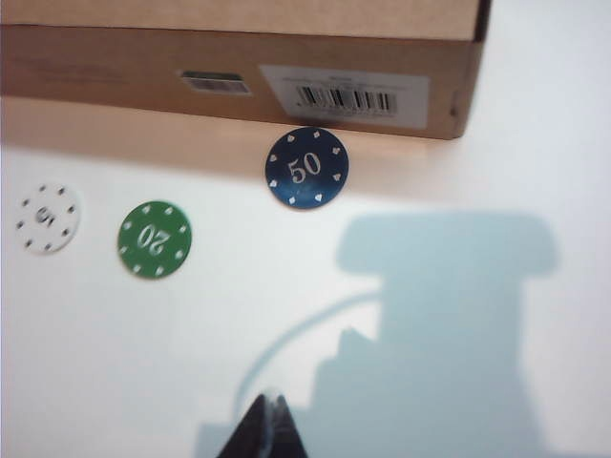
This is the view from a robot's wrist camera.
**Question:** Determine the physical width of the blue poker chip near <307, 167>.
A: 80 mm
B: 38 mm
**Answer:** B

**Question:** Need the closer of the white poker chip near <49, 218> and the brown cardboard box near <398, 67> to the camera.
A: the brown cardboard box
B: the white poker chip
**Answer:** A

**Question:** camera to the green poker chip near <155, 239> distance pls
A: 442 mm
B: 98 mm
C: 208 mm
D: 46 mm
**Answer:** C

